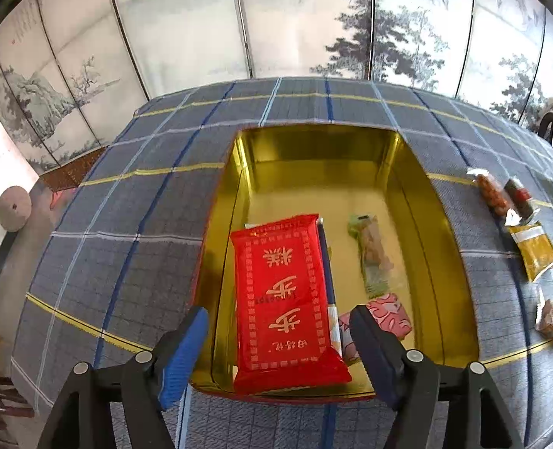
The red packet at 286,304 is at a depth of 12 centimeters.
Taking the point at 373,263 as the reference, the point at 324,180 is farther away by 7 centimeters.
The point at 276,120 lies at roughly 34 centimeters from the camera.
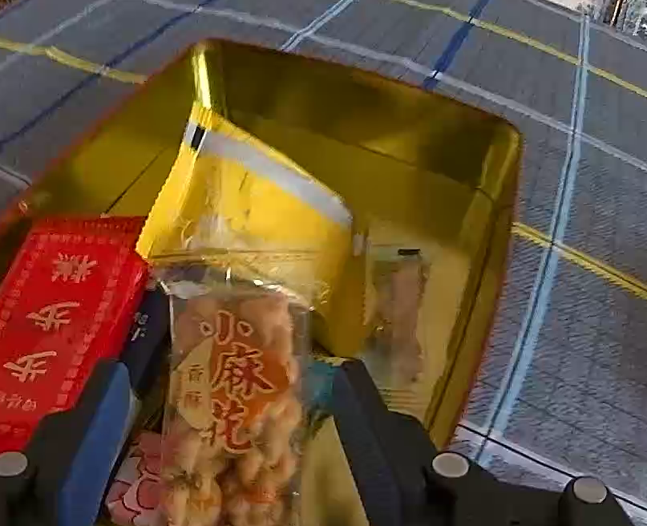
The gold tin at 470,244 is at a depth of 23 centimeters.
Taking the red packet at 45,341 as the reference, the point at 192,208 is farther away by 3 centimeters.
The yellow bag at 253,204 lies at roughly 18 centimeters from the camera.
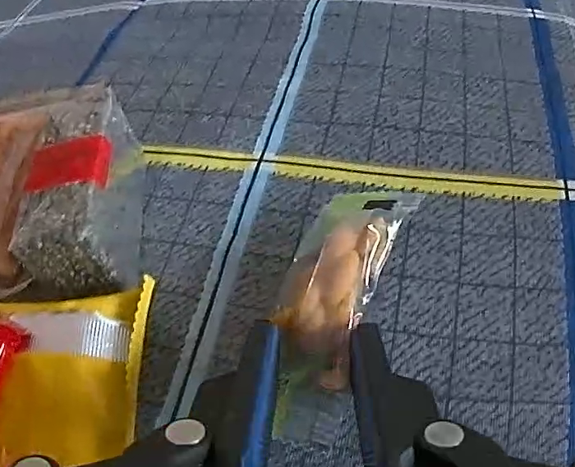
The point at 354,217 is at a depth of 14 centimeters.
Taking the point at 29,187 as the reference, the point at 395,89 is farther away by 5 centimeters.
The point at 227,76 lies at roughly 20 centimeters from the camera.
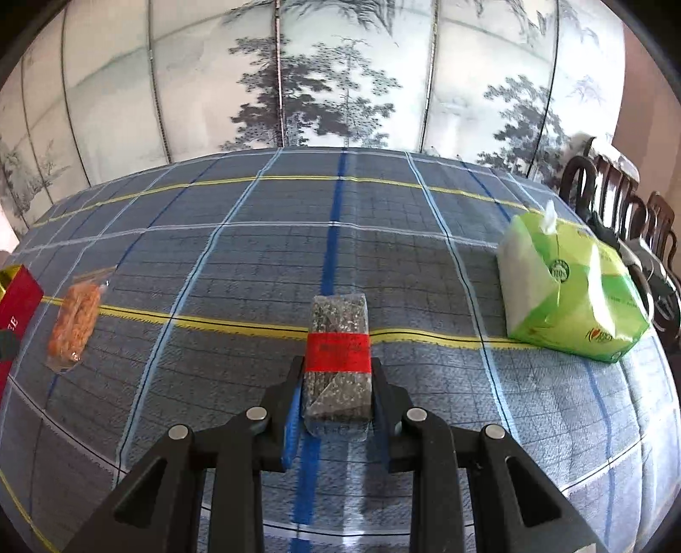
The point at 233,156 is at a depth of 38 centimeters.
Taking the point at 448,360 as the reference, the point at 457,263 is farther away by 6 centimeters.
The point at 401,402 lies at roughly 8 centimeters from the camera.
